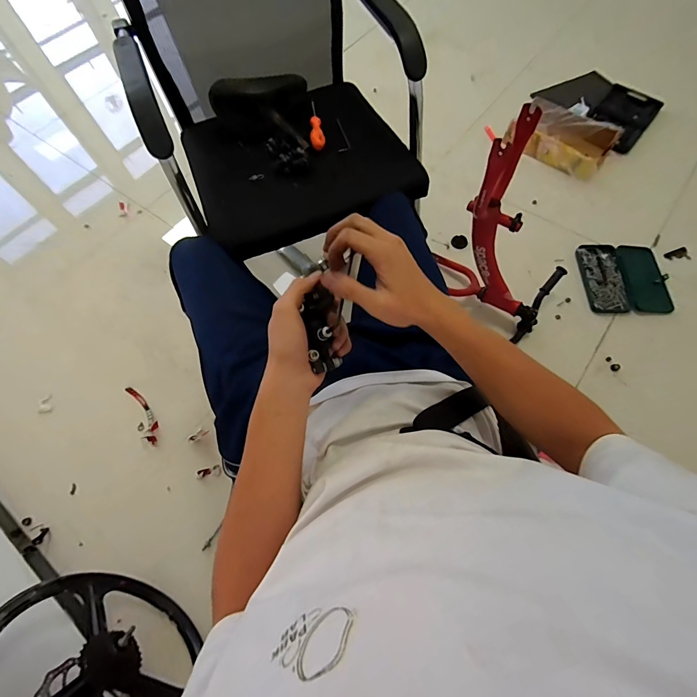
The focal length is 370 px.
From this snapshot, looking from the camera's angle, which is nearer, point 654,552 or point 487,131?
point 654,552

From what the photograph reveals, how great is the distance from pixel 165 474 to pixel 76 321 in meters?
0.588

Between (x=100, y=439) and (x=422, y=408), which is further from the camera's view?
(x=100, y=439)

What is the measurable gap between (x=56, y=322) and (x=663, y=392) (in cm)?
181.8

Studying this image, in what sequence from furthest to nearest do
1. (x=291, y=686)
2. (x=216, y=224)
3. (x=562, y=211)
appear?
1. (x=562, y=211)
2. (x=216, y=224)
3. (x=291, y=686)

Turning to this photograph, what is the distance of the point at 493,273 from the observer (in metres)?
1.021

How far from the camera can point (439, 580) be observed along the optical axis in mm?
228

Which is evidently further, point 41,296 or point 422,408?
point 41,296

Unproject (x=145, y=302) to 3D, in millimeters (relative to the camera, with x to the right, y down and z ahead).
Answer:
(-635, -143, 1147)

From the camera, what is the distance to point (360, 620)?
213 mm

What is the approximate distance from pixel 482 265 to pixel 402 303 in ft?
2.303

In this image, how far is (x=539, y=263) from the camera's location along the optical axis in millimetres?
1199

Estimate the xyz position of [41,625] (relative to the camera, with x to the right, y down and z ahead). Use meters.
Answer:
(-0.637, 0.576, 0.760)

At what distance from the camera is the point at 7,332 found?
3.826 ft

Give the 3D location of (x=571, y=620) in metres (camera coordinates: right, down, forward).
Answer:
(0.114, 0.139, 0.187)

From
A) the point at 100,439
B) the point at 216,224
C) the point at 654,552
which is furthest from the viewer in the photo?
the point at 100,439

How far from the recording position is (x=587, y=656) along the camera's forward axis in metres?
0.172

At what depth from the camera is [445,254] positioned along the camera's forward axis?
1238mm

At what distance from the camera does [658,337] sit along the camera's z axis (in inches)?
41.98

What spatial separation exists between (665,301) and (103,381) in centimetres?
169.2

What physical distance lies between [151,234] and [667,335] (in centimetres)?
168.9

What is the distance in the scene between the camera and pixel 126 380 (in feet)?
3.575

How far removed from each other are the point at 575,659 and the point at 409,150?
86.7 centimetres
